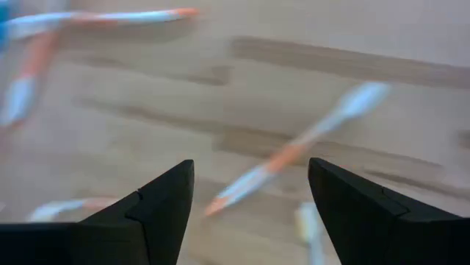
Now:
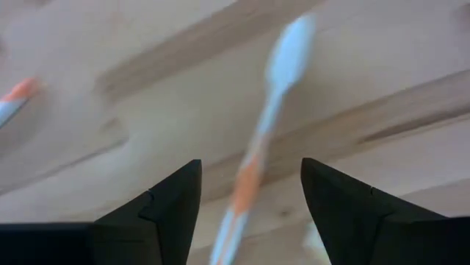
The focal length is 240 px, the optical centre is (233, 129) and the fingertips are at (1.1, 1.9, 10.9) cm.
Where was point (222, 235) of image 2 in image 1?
[241, 182]
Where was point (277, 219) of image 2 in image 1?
[279, 190]
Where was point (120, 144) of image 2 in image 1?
[216, 84]
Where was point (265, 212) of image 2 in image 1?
[278, 182]
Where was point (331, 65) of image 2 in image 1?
[376, 118]
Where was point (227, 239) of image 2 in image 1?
[243, 186]
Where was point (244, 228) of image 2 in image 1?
[260, 185]
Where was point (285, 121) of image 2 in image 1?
[331, 133]
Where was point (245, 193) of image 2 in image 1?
[280, 162]
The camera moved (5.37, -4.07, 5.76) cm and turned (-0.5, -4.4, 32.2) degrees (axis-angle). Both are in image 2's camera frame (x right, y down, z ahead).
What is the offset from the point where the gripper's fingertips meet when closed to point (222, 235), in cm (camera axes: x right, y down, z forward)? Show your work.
Match in image 1: (241, 182)
Lens distortion: small
With the camera's turn undone = (241, 182) rotated by (0.5, 4.4, -32.2) degrees = (285, 163)
Shift in y = 163 - 235 = -72 px
Pixels from centre = 163 - 129 = 34 px
Depth = (focal length * move down - pixels from centre * move ahead) / shift = (240 * (-4.07) - 34 * 5.76) / (-72) = (-976.8 - 195.84) / (-72) = -1172.64 / (-72) = 16.3 cm
Right of the camera = (x - centre x) * depth / focal length = (222 - 233) * 16.3 / 240 = -0.7 cm
Down from the camera = (y - centre y) * depth / focal length = (235 - 129) * 16.3 / 240 = 7.2 cm
Offset = (right, down, depth) - fingertips = (-0.7, 7.2, 16.3) - (1.1, 1.9, 10.9) = (-1.8, 5.3, 5.4) cm
Between the fingers? no
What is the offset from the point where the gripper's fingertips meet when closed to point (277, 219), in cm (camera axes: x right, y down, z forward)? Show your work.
Match in image 1: (279, 190)
Lens distortion: small
With the camera's turn undone = (279, 190) rotated by (0.5, 4.4, -32.2) degrees = (323, 150)
Shift in y = 150 - 219 = -69 px
Pixels from centre = 150 - 129 = 21 px
Depth = (focal length * move down - pixels from centre * move ahead) / shift = (240 * (-4.07) - 21 * 5.76) / (-69) = (-976.8 - 120.96) / (-69) = -1097.76 / (-69) = 15.9 cm
Right of the camera = (x - centre x) * depth / focal length = (277 - 233) * 15.9 / 240 = 2.9 cm
Down from the camera = (y - centre y) * depth / focal length = (219 - 129) * 15.9 / 240 = 6.0 cm
Offset = (right, down, depth) - fingertips = (2.9, 6.0, 15.9) - (1.1, 1.9, 10.9) = (1.8, 4.1, 5.0) cm
Between the fingers? no
